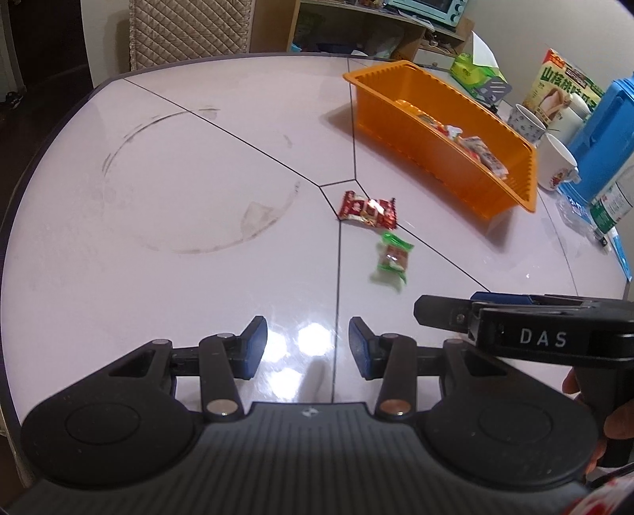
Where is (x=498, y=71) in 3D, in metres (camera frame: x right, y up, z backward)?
(0.465, 0.443, -0.518)

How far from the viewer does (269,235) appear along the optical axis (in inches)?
9.90

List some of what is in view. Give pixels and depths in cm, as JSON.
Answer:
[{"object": "red packet", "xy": [368, 208], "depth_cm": 27.0}, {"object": "orange tray", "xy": [419, 130], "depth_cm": 30.1}, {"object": "pale round table", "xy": [179, 165], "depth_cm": 27.4}, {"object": "green-ended candy", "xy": [392, 257], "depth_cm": 24.4}]

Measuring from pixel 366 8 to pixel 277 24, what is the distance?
327 mm

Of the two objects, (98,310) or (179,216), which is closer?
(98,310)

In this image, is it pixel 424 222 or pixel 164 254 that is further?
pixel 424 222

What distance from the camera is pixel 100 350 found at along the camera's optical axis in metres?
0.169

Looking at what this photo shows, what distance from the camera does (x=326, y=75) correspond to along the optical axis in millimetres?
446

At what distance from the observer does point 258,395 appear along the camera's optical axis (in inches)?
7.14

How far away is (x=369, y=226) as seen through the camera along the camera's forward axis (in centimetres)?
27.9

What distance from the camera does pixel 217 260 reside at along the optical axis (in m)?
0.229

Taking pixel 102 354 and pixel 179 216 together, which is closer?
pixel 102 354

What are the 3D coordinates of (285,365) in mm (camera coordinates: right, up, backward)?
(-17, -80, -197)

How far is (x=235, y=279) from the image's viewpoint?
0.224 metres

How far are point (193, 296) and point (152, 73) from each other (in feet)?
1.333

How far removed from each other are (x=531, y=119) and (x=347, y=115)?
48.9cm

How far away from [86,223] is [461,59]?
864 mm

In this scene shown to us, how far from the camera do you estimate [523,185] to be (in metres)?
0.302
